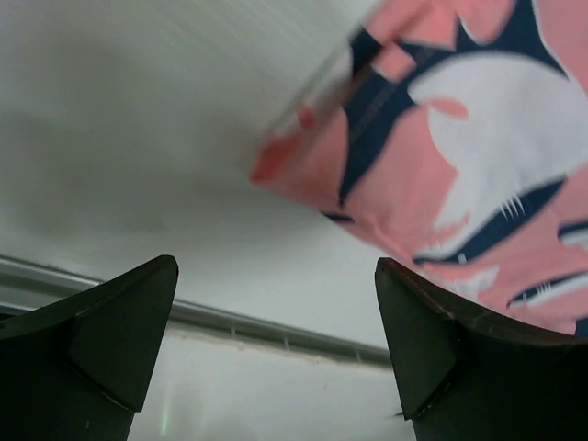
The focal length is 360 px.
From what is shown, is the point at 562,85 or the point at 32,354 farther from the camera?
the point at 562,85

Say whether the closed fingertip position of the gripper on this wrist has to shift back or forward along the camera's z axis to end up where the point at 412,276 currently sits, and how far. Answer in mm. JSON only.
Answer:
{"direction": "back", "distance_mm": 33}

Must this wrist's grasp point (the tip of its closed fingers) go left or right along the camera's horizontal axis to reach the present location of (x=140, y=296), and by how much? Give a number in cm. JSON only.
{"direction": "left", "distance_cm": 4.3}

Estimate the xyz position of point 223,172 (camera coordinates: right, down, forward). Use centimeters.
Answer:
(-2.6, -2.2, 14.3)

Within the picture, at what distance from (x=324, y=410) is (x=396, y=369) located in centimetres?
32.6

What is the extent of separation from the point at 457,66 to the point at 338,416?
42.0 centimetres

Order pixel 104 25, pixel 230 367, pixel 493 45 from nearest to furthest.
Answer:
pixel 104 25 → pixel 493 45 → pixel 230 367

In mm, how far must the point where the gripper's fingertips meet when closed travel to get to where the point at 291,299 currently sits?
85

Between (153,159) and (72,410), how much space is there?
8.6 centimetres

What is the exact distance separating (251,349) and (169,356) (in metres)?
0.06

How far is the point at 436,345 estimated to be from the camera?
88 mm

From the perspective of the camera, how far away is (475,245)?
203 millimetres

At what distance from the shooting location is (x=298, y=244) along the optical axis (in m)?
0.19

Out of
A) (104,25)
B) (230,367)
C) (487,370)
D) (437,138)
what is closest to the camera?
(487,370)

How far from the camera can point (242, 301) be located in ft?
0.72

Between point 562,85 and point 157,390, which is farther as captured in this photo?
point 157,390

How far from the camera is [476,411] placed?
70 millimetres

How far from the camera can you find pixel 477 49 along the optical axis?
0.12 meters

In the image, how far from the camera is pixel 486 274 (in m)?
0.23

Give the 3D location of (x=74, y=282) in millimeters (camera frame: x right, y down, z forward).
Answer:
(-109, 28, 181)

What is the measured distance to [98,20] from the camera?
0.10 m

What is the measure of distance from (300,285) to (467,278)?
4.13 inches

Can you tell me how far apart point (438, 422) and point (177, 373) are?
22.9cm

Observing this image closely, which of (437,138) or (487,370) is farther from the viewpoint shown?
(437,138)

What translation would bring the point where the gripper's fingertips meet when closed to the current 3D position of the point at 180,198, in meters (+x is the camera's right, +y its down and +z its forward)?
(-0.040, -0.028, 0.001)

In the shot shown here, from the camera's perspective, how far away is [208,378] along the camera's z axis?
0.943 ft

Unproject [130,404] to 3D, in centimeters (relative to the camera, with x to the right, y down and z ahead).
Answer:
(-4.8, 5.4, 10.8)
